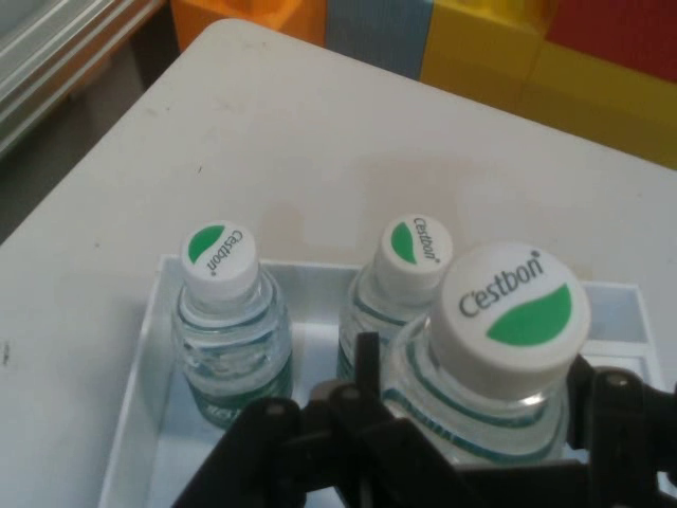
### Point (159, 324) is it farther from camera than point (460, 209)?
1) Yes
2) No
2)

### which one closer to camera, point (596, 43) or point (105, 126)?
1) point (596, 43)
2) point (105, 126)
1)

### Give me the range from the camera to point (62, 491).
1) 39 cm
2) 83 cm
1)

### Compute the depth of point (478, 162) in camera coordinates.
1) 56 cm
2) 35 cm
1)

